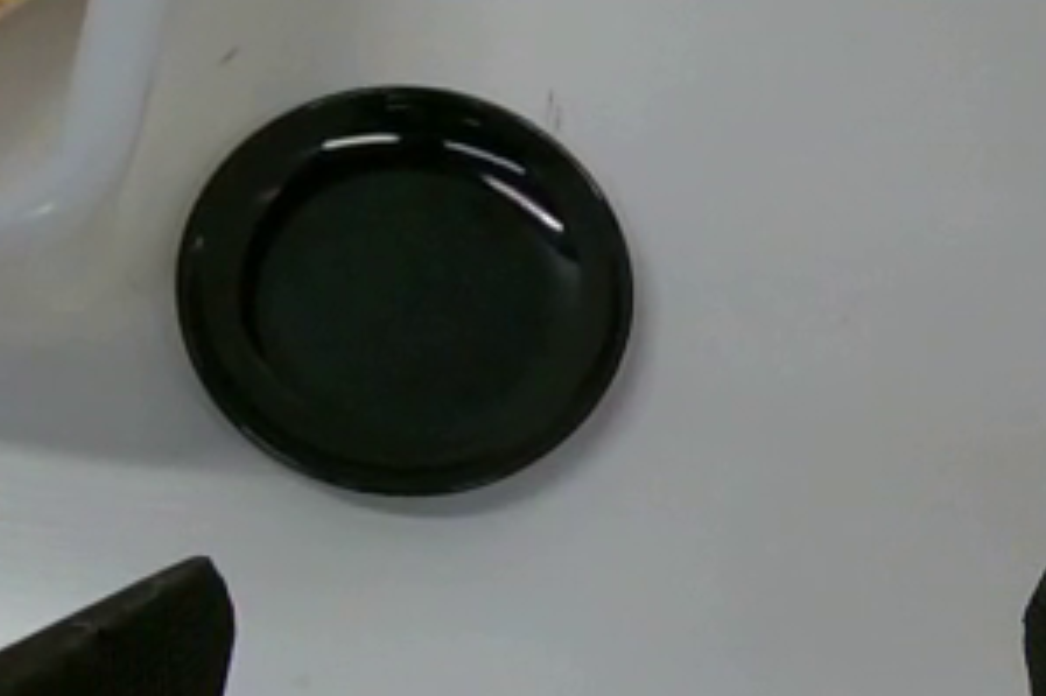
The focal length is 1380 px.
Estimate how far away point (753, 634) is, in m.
0.46
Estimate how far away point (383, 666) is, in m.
0.43
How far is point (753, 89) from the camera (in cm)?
52.5
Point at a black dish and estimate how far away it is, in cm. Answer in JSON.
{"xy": [404, 281], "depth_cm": 46.0}
